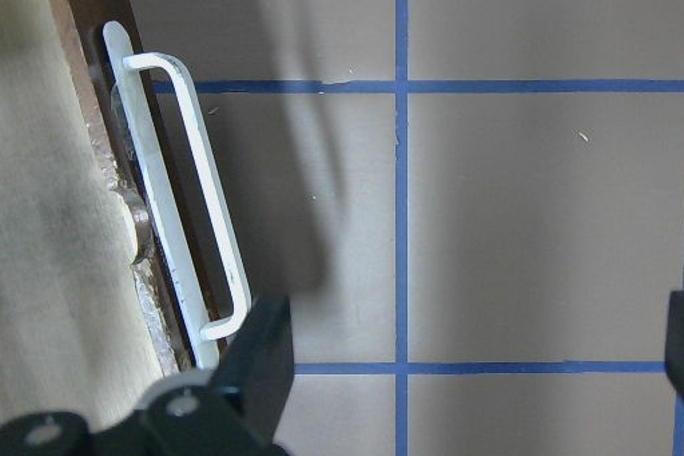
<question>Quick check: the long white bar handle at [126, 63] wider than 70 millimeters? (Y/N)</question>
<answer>N</answer>
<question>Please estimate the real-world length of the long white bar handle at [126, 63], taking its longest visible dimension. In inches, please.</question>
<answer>~7 inches</answer>
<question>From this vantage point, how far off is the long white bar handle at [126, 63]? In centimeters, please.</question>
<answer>~34 centimeters</answer>
